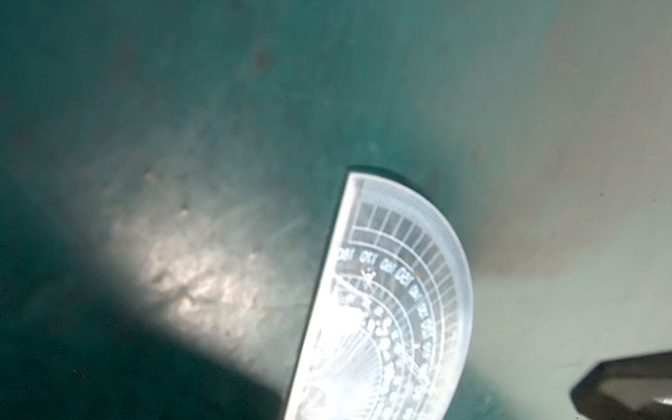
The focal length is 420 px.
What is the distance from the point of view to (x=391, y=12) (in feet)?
0.241

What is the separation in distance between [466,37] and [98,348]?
85 millimetres

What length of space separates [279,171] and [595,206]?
0.495 feet

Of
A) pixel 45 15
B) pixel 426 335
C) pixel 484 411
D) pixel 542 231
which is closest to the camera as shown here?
pixel 45 15

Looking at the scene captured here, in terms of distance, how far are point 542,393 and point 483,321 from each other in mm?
110

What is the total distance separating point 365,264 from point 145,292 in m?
0.047

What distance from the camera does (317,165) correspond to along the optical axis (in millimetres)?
73

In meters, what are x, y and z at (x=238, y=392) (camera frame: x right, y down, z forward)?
(-0.019, 0.033, 0.078)

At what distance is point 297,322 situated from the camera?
8.3 cm

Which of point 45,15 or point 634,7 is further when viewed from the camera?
point 634,7

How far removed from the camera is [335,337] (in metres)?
0.092

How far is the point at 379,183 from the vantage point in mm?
85

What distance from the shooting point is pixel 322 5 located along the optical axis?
6.5cm

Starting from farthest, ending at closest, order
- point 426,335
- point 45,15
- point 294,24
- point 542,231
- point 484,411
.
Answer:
point 484,411 > point 542,231 > point 426,335 > point 294,24 > point 45,15

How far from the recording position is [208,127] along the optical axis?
0.059 m

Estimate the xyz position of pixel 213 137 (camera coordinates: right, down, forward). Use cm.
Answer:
(-1.8, -1.0, 6.0)

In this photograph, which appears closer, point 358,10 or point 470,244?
point 358,10

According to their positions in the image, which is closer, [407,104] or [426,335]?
[407,104]

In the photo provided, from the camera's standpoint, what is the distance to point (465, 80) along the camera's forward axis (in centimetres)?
9.3

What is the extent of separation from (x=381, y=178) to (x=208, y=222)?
1.45 inches

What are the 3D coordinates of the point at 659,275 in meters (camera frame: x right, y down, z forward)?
(0.210, 0.041, 0.299)

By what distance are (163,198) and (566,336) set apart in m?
0.211

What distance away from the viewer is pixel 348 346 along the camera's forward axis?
0.316 feet
